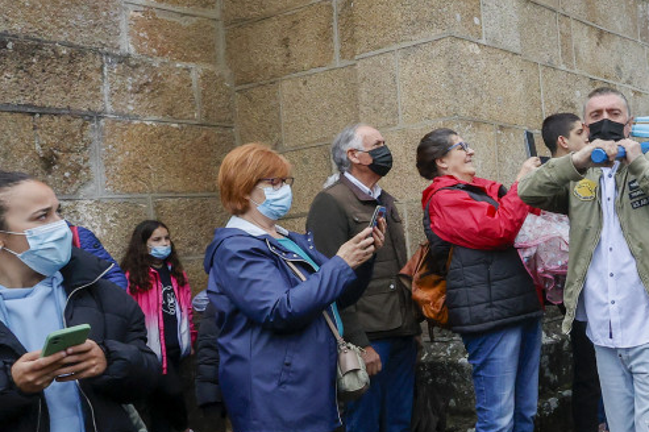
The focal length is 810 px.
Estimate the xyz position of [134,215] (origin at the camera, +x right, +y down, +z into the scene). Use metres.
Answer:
(-1.20, -0.01, 5.18)

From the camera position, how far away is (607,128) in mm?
3103

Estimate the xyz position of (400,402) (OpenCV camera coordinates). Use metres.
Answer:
(0.35, 0.86, 3.83)

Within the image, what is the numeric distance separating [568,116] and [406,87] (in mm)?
1115

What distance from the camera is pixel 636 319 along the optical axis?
9.93 ft

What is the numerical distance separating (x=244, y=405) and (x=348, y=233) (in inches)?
42.2

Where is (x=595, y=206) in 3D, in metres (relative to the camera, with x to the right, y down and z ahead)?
(1.07, -0.04, 3.20)

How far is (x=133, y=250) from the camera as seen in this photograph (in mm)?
4881

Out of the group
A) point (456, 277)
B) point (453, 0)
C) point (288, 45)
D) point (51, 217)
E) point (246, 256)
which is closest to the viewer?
point (51, 217)

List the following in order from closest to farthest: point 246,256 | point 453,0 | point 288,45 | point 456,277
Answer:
point 246,256
point 456,277
point 453,0
point 288,45

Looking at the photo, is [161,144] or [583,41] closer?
[161,144]

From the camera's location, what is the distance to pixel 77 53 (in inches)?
194

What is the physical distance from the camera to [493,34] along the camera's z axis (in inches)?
196

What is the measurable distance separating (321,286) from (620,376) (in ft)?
4.18

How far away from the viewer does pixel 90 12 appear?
499 cm

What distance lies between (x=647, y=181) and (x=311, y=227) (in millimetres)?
1449

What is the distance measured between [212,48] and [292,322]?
3467 millimetres

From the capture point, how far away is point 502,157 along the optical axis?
4987 millimetres

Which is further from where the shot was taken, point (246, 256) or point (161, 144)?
point (161, 144)

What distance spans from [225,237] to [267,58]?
300 centimetres

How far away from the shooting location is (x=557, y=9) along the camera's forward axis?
5957mm

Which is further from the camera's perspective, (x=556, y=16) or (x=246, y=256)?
(x=556, y=16)

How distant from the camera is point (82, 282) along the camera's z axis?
2286mm
